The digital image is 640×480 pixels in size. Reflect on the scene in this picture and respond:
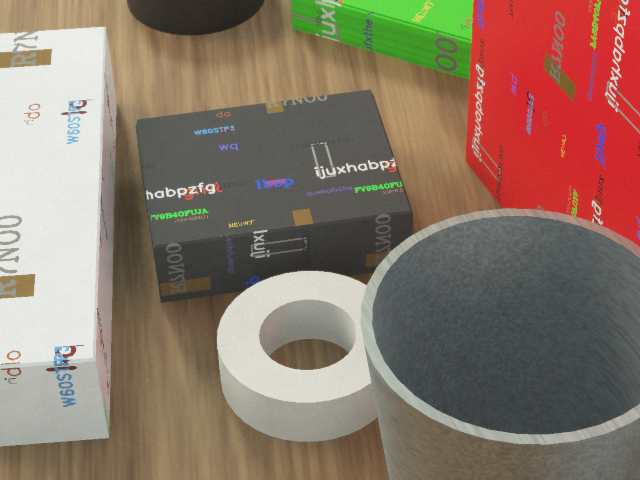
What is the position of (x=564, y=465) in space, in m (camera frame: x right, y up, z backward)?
(0.059, -0.054, -0.382)

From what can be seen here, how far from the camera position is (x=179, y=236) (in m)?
0.54

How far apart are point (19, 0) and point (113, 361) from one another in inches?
8.92

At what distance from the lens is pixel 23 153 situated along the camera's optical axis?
1.837ft

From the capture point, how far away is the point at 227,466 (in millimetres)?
502

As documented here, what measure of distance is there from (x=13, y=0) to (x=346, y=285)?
9.82 inches

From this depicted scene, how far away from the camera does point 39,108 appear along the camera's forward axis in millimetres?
579

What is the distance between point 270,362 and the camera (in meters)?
0.51

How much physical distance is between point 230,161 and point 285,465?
12.3 centimetres

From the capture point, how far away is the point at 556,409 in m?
0.47

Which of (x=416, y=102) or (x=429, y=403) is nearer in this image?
(x=429, y=403)

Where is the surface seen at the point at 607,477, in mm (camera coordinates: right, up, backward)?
(72, -59, -394)

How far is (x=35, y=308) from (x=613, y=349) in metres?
0.18

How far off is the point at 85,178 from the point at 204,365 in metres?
0.08

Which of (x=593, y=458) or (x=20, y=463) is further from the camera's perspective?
(x=20, y=463)

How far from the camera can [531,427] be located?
476mm

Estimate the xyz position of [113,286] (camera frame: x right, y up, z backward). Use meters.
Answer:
(-0.074, -0.017, -0.564)

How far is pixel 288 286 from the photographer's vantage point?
0.53 meters

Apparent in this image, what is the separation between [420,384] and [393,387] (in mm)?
67

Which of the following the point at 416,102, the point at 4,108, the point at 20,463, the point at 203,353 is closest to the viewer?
the point at 20,463

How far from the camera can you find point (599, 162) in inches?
19.82

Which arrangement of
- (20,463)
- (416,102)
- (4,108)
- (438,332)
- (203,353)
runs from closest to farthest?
1. (438,332)
2. (20,463)
3. (203,353)
4. (4,108)
5. (416,102)
